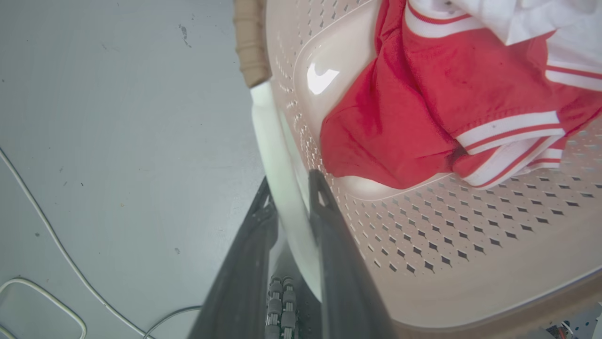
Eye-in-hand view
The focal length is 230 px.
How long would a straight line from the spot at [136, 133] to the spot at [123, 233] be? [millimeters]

Roughly 209 mm

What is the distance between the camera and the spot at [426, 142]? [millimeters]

Roughly 213 mm

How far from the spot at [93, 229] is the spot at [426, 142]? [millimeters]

Roughly 616 mm

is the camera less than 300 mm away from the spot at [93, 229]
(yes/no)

No

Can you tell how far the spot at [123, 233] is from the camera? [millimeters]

Roughly 461 mm

